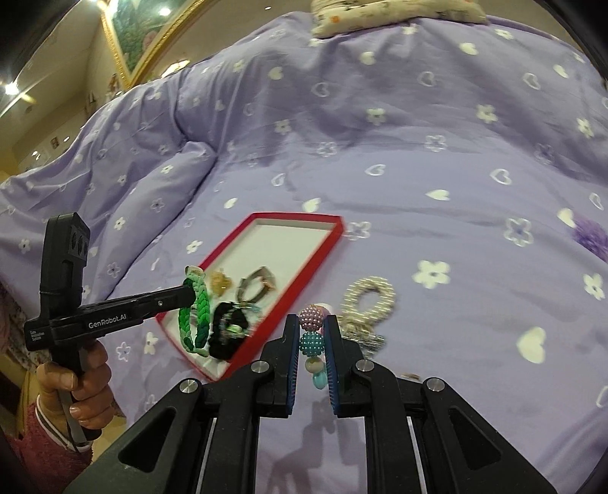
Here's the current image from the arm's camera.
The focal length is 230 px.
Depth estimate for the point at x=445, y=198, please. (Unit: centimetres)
30.7
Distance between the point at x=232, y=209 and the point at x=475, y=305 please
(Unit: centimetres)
53.1
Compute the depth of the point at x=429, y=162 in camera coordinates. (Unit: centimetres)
36.6
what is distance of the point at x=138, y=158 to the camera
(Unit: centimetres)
66.6
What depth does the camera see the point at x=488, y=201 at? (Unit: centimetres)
26.9
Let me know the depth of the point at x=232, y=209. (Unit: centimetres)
54.6
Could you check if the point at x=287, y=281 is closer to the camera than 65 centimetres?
yes
